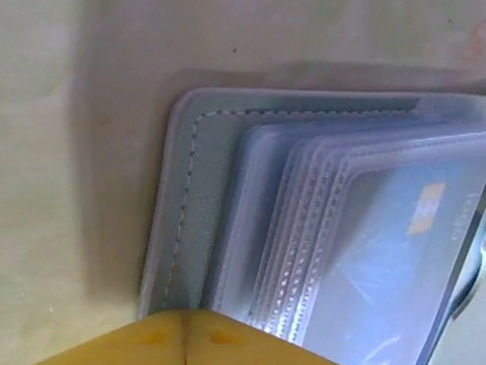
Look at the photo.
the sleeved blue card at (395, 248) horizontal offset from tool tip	Right 4.2 cm
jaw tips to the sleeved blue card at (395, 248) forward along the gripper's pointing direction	1.4 cm
